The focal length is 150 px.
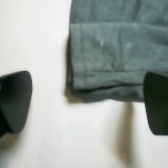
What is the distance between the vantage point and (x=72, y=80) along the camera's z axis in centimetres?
12.3

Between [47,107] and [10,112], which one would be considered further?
[47,107]

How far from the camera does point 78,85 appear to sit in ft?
0.39

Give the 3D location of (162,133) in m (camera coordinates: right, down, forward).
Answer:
(0.039, 0.025, 0.072)

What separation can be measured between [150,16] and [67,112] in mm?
115

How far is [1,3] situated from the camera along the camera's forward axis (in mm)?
152

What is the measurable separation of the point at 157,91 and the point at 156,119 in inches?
0.57

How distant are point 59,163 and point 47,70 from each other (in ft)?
0.29

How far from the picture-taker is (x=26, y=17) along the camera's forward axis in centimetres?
14.9

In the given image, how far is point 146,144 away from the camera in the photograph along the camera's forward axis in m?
0.14

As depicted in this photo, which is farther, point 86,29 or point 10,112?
point 86,29

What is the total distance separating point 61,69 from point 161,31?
94mm

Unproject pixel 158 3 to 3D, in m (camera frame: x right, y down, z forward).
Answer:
(0.067, -0.072, 0.136)

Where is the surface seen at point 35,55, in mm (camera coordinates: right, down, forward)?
(-46, -27, 146)

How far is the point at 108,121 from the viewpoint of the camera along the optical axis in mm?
138

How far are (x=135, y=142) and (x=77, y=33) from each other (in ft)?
0.36

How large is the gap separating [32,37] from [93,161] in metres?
0.13

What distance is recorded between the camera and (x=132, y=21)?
136mm

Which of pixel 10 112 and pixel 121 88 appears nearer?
pixel 10 112

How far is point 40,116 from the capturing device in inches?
5.55

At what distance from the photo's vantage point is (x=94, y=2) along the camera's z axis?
0.14 m
